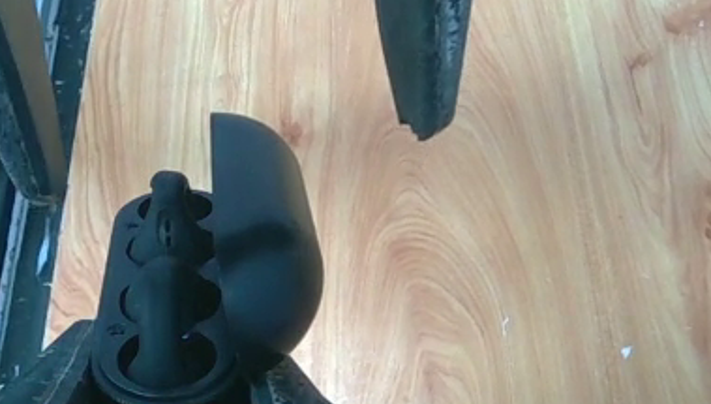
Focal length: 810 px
Input: i need the depth for pixel column 254, row 395
Tell me briefly.
Output: About 4.3 inches.
Input: Does pixel column 451, row 309 fall at a range of less than 20 inches from the camera? Write 1 for yes and 0 for no.
Output: 1
Input: Depth of pixel column 655, row 327 from the viewer? Tell me briefly.
Output: The depth is 11.4 inches.
Input: How much distance lies between pixel column 409, row 371 and pixel column 655, row 327, point to point? Tell me briefly.
Output: Roughly 3.3 inches.
Input: So how far away from us is pixel column 105, row 102 in this picture? Tell me briefly.
Output: 15.9 inches.
Input: Distance of pixel column 683, row 262 from camera < 6.4 inches? Write 1 for yes and 0 for no.
Output: 0
Input: Could you estimate how far pixel column 409, row 371 is from the camera? Tell me briefly.
Output: Depth: 11.9 inches.
Input: Work out how far pixel column 559, row 115 is from the camera's viewpoint. Tell me briefly.
Output: 13.2 inches, roughly.
